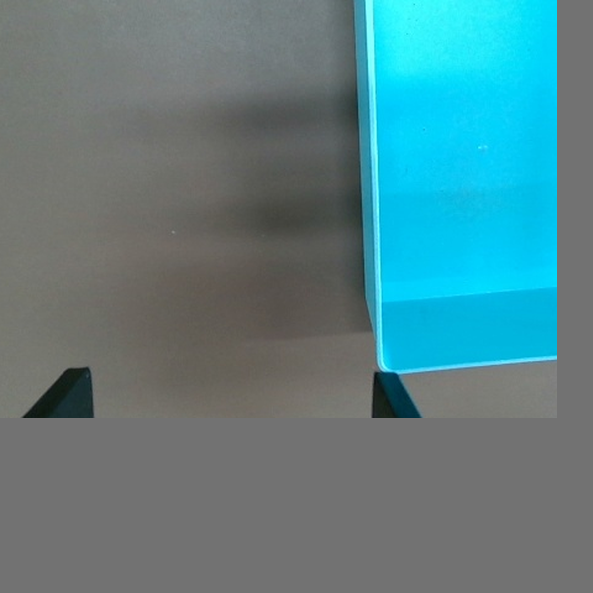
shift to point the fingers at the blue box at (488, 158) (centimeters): right: 21.7, up: 7.4
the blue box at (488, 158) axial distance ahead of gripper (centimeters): 28.5
